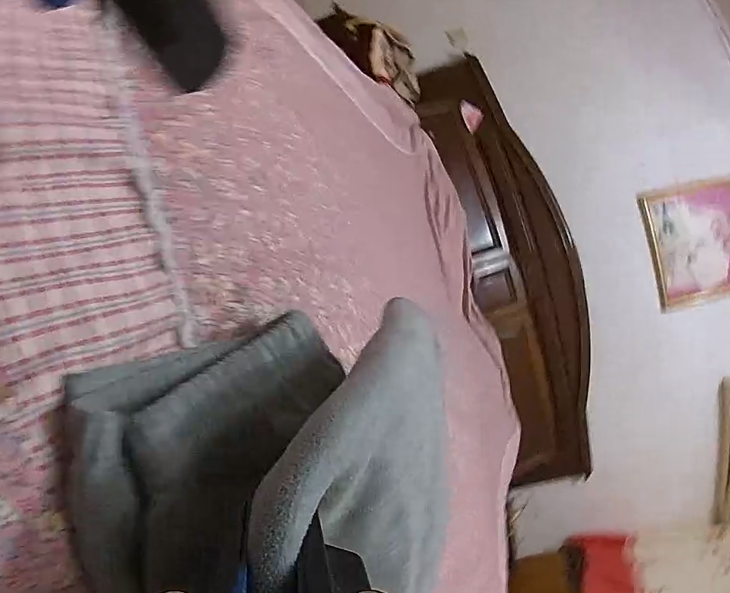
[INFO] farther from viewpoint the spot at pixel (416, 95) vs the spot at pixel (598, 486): The spot at pixel (598, 486)
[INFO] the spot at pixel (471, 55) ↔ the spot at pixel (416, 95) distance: 0.46 metres
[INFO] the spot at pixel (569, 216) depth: 2.38 metres
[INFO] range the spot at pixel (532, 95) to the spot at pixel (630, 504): 2.46 metres
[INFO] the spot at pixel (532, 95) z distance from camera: 2.31 metres
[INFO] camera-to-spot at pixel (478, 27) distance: 2.29 metres
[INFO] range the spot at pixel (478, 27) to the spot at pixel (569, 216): 1.11 metres
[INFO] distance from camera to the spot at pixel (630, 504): 2.53 metres
